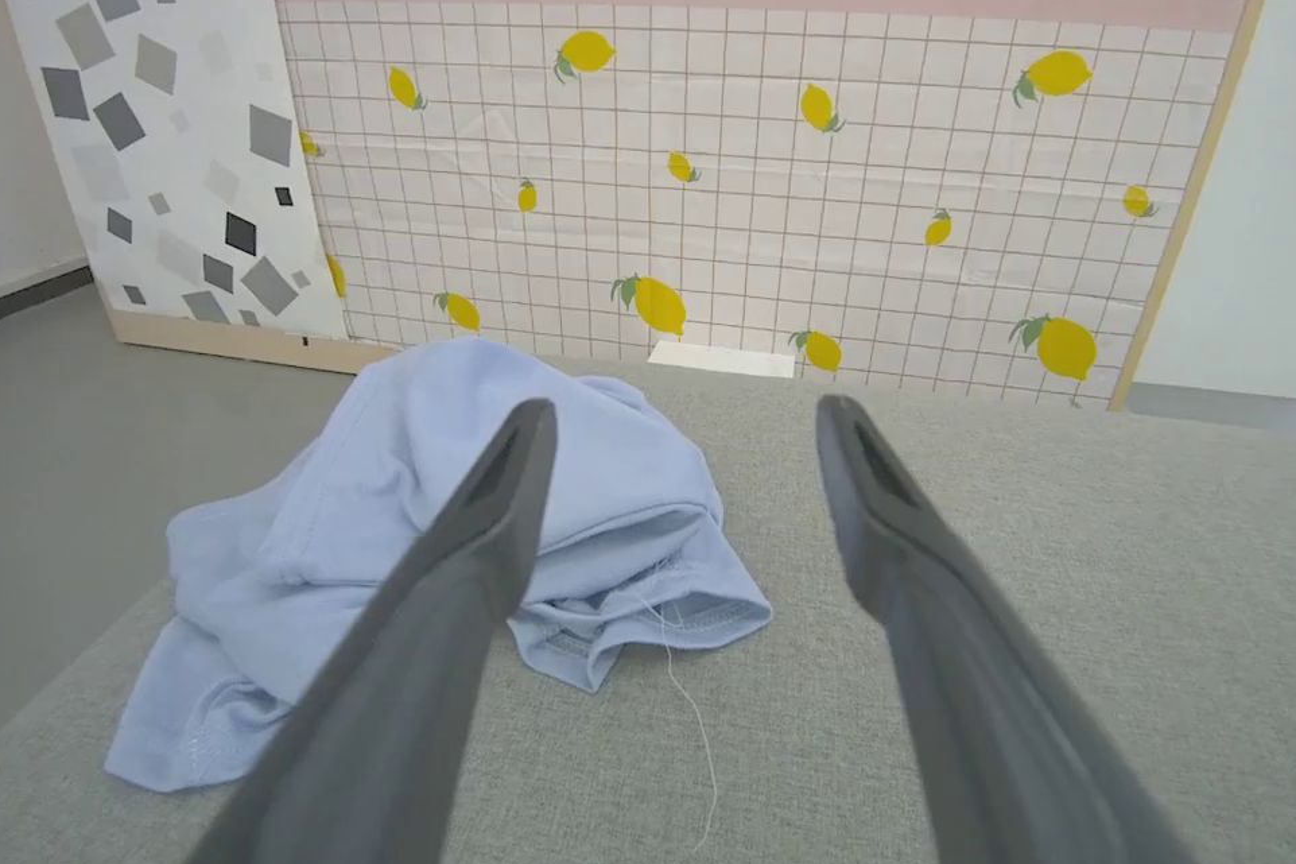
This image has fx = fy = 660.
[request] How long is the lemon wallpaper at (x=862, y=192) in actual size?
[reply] 1249 mm
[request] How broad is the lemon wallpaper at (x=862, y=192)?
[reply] 468 mm
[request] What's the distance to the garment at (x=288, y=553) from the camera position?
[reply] 268 mm
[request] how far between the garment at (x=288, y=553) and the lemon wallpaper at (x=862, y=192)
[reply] 824 mm
